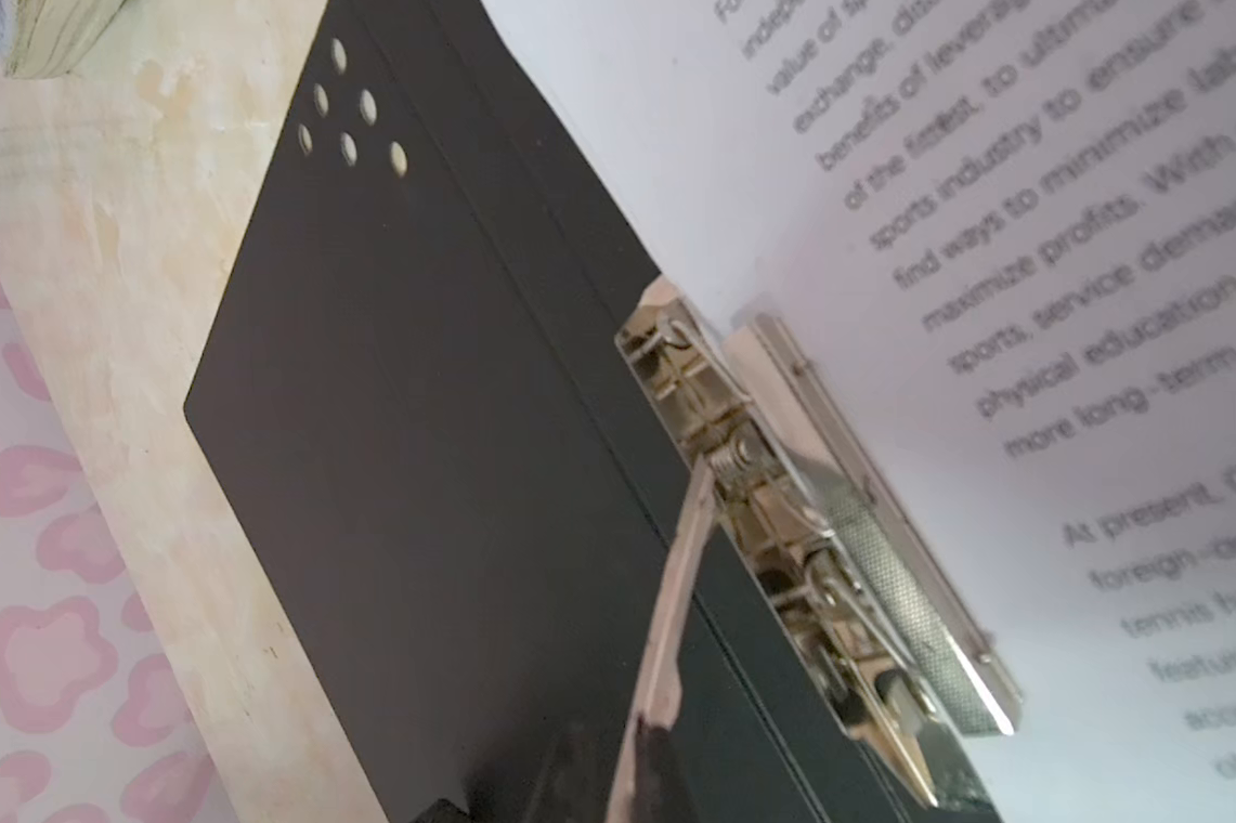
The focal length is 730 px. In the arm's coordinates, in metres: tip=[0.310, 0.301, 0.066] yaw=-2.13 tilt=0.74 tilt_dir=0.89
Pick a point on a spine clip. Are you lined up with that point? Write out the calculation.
Spine clip: at (814, 533)
Spot straight below the gripper: (774, 592)
Gap right in the picture ≈ 0.005 m
Gap up in the picture ≈ 0.013 m
Picture right, in the arm's axes = (cos(yaw), sin(yaw)) = (cos(-2.13), sin(-2.13)) = (-0.531, -0.848)
Picture up, in the arm's axes = (-sin(yaw), cos(yaw)) = (0.848, -0.531)
Move = gap right * picture right + gap up * picture up = 0.005 * (-0.531, -0.848) + 0.013 * (0.848, -0.531) = (0.008, -0.011) m
Goal = tip + move = (0.310, 0.301) + (0.008, -0.011) = (0.318, 0.290) m
Distance to move = sqrt(0.008^2 + (-0.011)^2) = 0.014 m
Lined up (within 0.02 m)? 0.014 < 0.02, so yes
